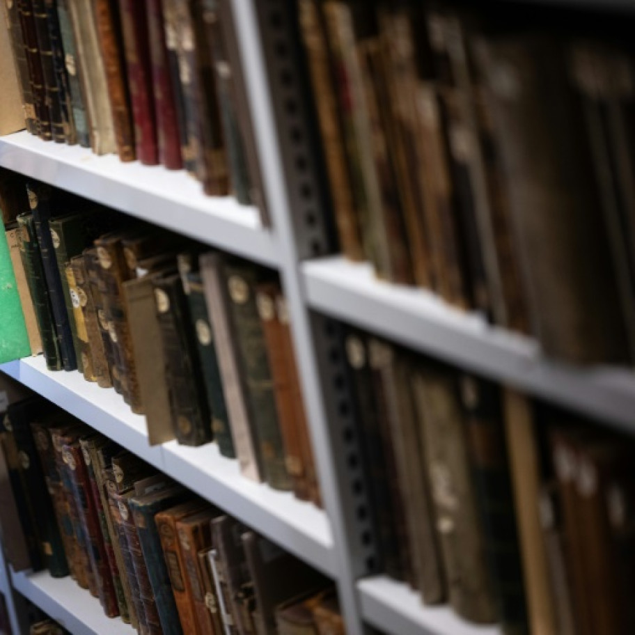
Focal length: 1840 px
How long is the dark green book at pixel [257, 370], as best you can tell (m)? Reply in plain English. I'd say 0.22m.
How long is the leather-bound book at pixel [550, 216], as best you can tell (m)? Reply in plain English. I'd say 0.25m.
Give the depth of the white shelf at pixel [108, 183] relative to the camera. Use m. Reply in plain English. Approximately 1.87m.
